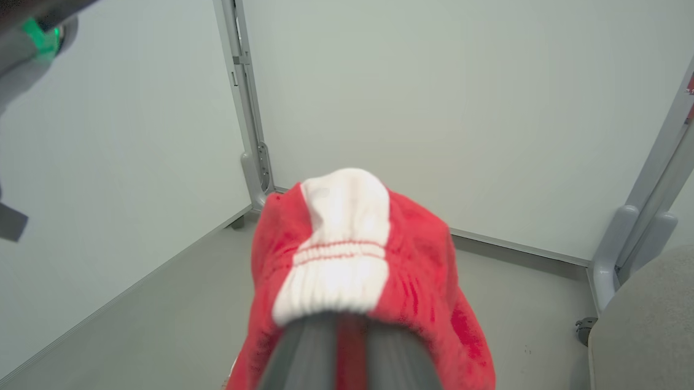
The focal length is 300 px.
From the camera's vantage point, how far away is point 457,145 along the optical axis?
722 millimetres

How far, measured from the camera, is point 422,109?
0.720m

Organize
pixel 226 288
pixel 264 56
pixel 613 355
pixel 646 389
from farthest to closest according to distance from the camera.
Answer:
1. pixel 264 56
2. pixel 226 288
3. pixel 613 355
4. pixel 646 389

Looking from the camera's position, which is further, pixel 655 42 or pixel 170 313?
pixel 170 313

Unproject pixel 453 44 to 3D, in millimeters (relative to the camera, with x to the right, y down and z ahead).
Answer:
(223, -314, 636)

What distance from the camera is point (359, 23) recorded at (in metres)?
0.696

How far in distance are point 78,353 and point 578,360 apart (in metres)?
1.037

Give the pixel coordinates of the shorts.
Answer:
(370, 252)

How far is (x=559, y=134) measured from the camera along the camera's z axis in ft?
2.039

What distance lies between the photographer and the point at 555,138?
0.627 meters

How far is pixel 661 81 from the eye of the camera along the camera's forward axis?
0.516 m

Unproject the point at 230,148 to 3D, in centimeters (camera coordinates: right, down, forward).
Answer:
(-32.2, -12.7, 82.5)

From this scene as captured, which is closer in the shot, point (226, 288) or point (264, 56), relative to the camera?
point (226, 288)

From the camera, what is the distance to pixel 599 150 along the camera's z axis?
1.971ft

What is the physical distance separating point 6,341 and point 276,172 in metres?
0.738

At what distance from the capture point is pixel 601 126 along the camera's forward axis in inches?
22.97

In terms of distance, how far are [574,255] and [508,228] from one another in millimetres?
154

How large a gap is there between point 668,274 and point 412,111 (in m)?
0.534
